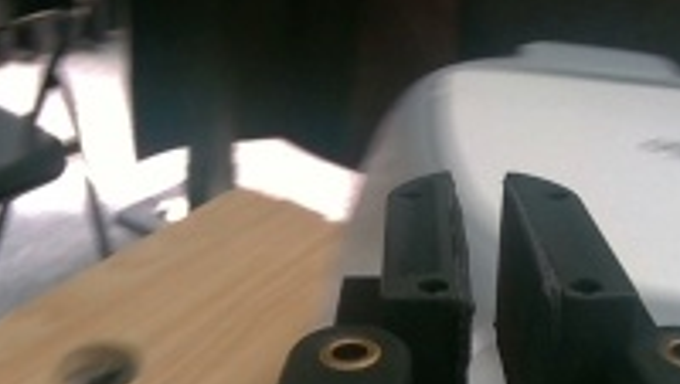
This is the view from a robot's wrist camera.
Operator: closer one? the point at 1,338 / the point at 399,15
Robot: the point at 1,338
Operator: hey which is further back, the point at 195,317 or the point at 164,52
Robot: the point at 164,52
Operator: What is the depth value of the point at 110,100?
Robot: 221.3 cm
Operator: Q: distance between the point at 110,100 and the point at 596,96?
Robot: 210.1 cm
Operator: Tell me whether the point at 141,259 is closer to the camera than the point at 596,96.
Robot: no
